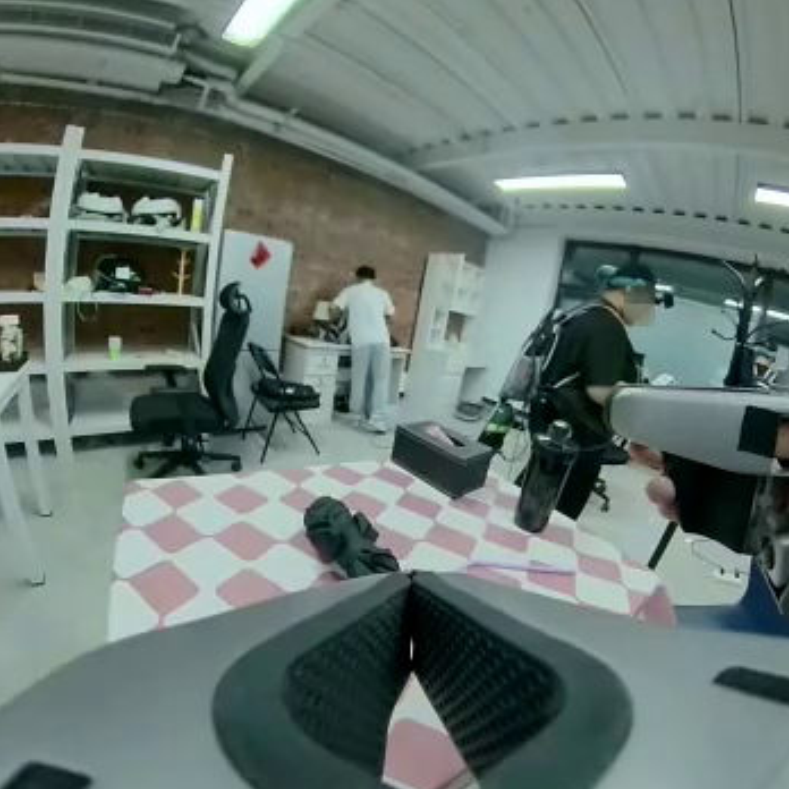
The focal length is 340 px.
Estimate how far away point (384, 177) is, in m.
3.208
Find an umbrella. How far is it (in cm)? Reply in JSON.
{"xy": [350, 538], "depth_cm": 48.5}
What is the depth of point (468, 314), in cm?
466.0
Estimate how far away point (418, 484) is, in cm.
77.6
